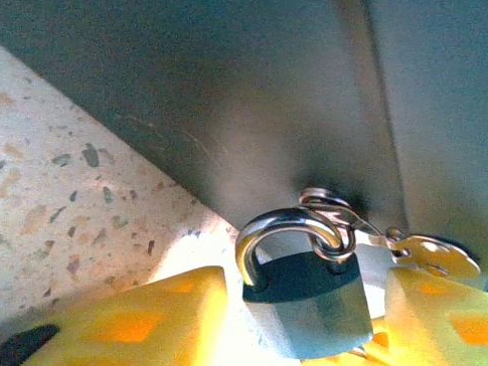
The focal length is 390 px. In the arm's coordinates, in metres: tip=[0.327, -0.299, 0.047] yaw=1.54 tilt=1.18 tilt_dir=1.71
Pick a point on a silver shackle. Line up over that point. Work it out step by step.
Silver shackle: pixel (305, 220)
Spot straight below the gripper: (185, 252)
Error right in the image ≈ -0.011 m, ignoring height (the point only appears right of the landing spot because of the viewpoint)
Error up in the image ≈ 0.025 m
Image right, in the arm's axes = (cos(yaw), sin(yaw)) = (cos(1.54), sin(1.54)) = (0.031, 1.000)
Image up, in the arm's axes = (-sin(yaw), cos(yaw)) = (-1.000, 0.031)
Move = error right · image right + error up · image up = -0.011 · (0.031, 1.000) + 0.025 · (-1.000, 0.031) = (-0.025, -0.010) m
Goal = tip + move = (0.327, -0.299) + (-0.025, -0.010) = (0.302, -0.309) m
Length of the move = √((-0.025)² + (-0.010)²) = 0.027 m
Lined up already (within 0.02 m)? 0.027 ≥ 0.02, so no
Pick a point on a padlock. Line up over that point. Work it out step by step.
Padlock: pixel (305, 299)
Spot straight below the gripper: (185, 252)
Error right in the image ≈ -0.012 m, ignoring height (the point only appears right of the landing spot because of the viewpoint)
Error up in the image ≈ 0.008 m, ignoring height (the point only appears below the landing spot because of the viewpoint)
Image right, in the arm's axes = (cos(yaw), sin(yaw)) = (cos(1.54), sin(1.54)) = (0.031, 1.000)
Image up, in the arm's axes = (-sin(yaw), cos(yaw)) = (-1.000, 0.031)
Move = error right · image right + error up · image up = -0.012 · (0.031, 1.000) + 0.008 · (-1.000, 0.031) = (-0.008, -0.012) m
Goal = tip + move = (0.327, -0.299) + (-0.008, -0.012) = (0.319, -0.311) m
Length of the move = √((-0.008)² + (-0.012)²) = 0.014 m
Lined up already (within 0.02 m)? 0.014 < 0.02, so yes
